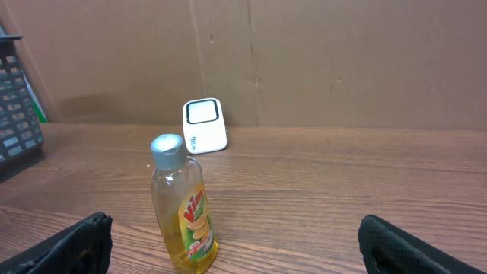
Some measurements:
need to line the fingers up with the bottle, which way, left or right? left
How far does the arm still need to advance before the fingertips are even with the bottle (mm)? 119
